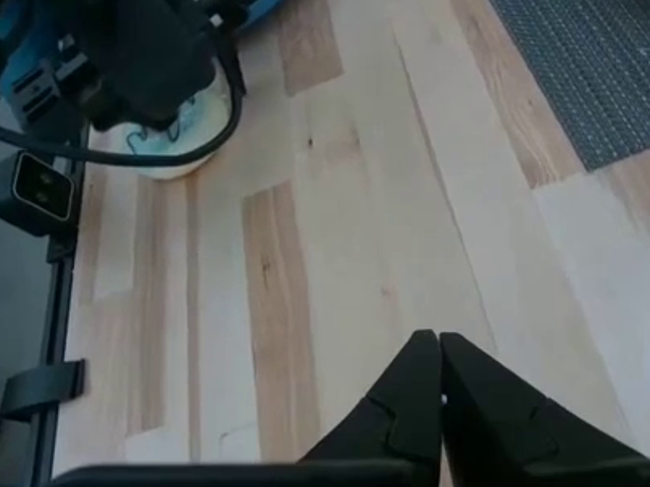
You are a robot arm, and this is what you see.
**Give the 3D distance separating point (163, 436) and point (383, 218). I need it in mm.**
178 mm.

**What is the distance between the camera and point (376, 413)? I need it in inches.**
2.7 in.

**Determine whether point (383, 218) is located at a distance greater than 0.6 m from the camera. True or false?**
False.

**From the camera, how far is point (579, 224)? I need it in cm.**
25.6 cm.

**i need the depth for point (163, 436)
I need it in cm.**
30.7 cm.

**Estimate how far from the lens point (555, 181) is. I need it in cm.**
27.3 cm.

